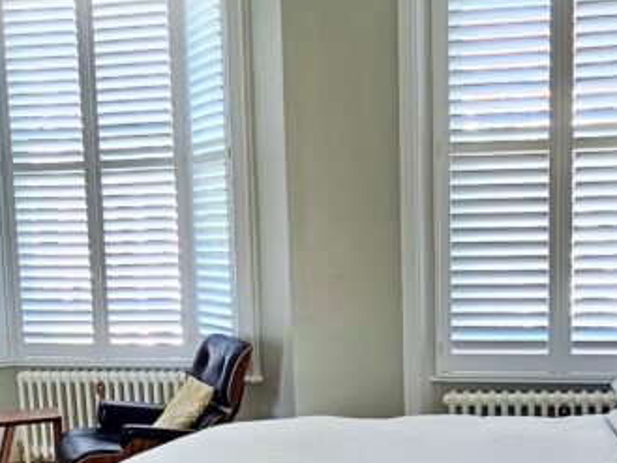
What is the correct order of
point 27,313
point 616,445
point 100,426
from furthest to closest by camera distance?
point 27,313
point 100,426
point 616,445

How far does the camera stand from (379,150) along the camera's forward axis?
13.3 feet

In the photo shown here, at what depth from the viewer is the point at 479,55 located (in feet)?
12.9

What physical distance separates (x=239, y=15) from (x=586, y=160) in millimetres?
1937

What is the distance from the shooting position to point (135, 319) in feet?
16.6

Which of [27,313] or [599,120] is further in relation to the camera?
[27,313]

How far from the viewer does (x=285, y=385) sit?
14.4 feet

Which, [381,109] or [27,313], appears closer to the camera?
[381,109]

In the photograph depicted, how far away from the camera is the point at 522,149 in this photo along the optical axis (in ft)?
12.7

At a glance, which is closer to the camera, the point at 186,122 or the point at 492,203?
the point at 492,203

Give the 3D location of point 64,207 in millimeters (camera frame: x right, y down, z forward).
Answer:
(-1429, -124, 5239)

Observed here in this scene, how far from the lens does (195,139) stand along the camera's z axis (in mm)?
4924

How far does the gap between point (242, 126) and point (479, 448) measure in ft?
8.00

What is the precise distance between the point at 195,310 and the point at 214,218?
0.57 m

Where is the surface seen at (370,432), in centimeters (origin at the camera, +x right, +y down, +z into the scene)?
(22, 72, 293)

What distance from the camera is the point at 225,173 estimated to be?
15.2 ft

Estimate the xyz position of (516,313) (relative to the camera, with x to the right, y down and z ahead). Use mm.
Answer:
(985, 388, 3854)

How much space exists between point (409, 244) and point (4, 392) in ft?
9.37

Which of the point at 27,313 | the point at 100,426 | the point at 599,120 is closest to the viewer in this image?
the point at 599,120

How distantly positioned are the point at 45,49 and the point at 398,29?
230cm

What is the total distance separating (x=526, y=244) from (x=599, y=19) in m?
1.04

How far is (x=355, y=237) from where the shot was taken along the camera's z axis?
161 inches

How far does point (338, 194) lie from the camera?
4111mm
